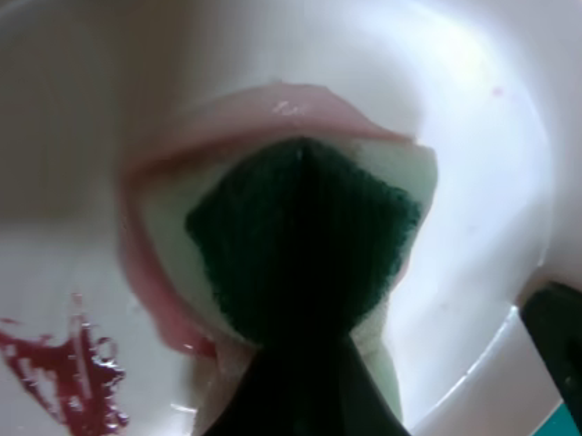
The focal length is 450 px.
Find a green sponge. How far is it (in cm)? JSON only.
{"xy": [302, 227], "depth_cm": 8.6}
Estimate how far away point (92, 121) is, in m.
0.076
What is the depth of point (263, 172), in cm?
8.5
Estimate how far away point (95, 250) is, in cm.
8.7
